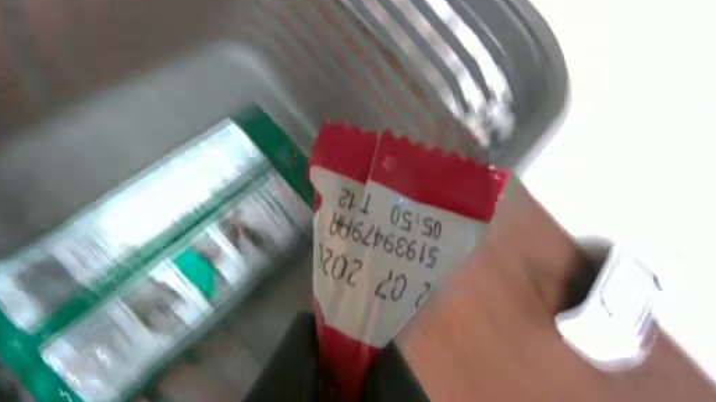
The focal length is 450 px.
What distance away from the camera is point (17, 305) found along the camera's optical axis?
326mm

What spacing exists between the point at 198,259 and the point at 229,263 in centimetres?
2.6

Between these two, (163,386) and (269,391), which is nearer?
(269,391)

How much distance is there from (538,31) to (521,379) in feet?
1.371

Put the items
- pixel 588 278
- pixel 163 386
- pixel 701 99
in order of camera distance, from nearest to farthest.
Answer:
1. pixel 163 386
2. pixel 701 99
3. pixel 588 278

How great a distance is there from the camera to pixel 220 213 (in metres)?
0.408

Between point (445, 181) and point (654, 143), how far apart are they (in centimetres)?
56.5

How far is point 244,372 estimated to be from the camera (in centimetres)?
39.1

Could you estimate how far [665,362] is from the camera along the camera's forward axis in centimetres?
67.8

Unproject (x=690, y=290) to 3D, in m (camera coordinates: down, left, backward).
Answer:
(0.122, -0.458, -0.635)

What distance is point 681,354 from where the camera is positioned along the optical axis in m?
0.702

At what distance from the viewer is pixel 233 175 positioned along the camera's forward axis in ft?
1.403

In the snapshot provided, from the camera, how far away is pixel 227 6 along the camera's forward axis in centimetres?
43.3

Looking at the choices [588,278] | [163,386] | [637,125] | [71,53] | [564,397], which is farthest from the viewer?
[588,278]

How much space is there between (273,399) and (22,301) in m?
0.359

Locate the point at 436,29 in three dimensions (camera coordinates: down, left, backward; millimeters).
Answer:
(-135, -62, -353)

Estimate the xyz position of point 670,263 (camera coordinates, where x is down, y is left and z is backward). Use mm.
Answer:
(84, -424, -623)

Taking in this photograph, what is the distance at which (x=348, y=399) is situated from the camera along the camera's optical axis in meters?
0.072

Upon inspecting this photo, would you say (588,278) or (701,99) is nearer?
(701,99)

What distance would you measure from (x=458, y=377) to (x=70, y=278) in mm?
402

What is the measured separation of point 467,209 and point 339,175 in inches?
0.86

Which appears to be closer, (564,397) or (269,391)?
(269,391)

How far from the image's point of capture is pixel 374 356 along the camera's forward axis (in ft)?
0.240
